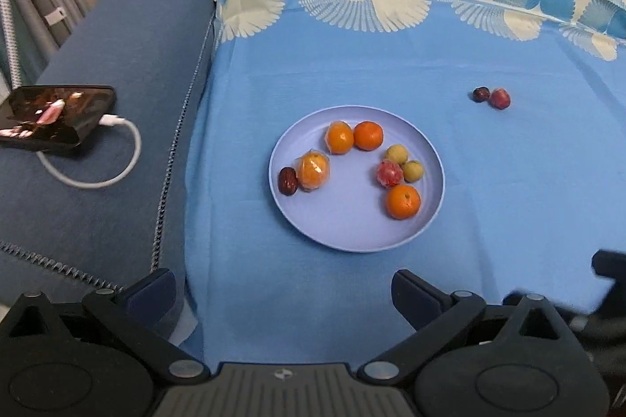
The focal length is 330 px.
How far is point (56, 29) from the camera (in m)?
0.602
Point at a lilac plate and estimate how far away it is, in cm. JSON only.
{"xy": [346, 216], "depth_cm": 35.6}
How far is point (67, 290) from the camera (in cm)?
20.4
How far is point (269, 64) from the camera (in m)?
0.510
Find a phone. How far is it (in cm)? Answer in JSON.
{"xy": [51, 118], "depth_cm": 24.6}
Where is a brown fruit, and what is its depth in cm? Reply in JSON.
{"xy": [286, 176], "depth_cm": 36.3}
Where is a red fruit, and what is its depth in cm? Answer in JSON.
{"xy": [388, 174], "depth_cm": 35.4}
